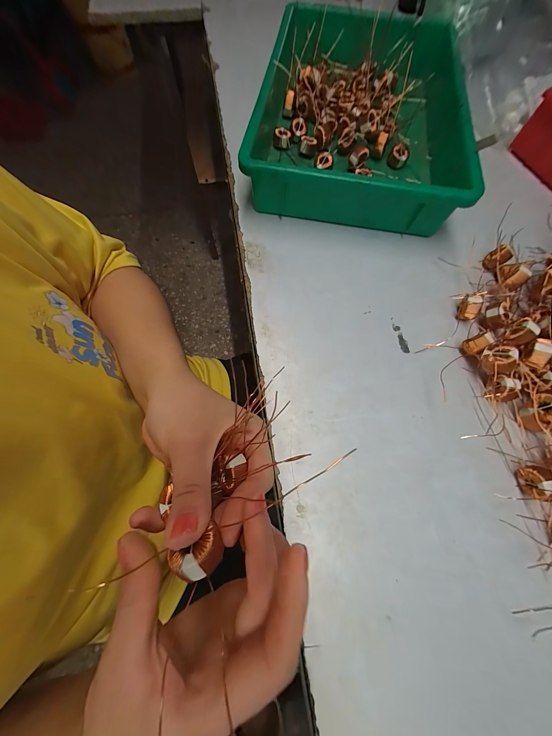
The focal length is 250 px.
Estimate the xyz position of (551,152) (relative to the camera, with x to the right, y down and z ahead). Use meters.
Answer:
(0.357, -0.280, 0.321)

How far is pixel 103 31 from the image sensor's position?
143.6cm

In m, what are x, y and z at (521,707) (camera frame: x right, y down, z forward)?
(0.161, 0.223, 0.163)

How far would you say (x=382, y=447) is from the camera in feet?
0.720

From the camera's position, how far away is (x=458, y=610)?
0.180 m

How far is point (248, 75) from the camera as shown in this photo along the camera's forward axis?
1.719ft

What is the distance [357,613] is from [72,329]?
29.5 centimetres

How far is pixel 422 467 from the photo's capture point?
0.704 ft

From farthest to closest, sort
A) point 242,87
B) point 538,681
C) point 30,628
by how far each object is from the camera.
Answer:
1. point 242,87
2. point 538,681
3. point 30,628

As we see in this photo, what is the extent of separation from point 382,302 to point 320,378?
0.367ft

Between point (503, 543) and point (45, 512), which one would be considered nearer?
point (45, 512)

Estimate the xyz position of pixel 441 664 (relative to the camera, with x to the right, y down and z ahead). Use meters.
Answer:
(0.114, 0.204, 0.171)

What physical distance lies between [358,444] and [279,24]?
0.551m

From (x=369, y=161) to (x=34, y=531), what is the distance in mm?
508

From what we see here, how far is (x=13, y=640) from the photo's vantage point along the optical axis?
14.0 centimetres

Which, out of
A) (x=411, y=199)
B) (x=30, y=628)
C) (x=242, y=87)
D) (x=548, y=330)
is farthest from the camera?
(x=242, y=87)

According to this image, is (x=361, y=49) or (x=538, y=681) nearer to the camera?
(x=538, y=681)

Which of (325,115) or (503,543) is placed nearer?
(503,543)

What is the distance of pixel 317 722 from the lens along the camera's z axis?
0.521 feet

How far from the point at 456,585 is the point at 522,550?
60mm

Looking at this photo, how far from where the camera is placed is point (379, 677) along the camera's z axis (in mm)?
169

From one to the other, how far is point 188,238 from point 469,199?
1.233m

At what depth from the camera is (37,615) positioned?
15.0cm
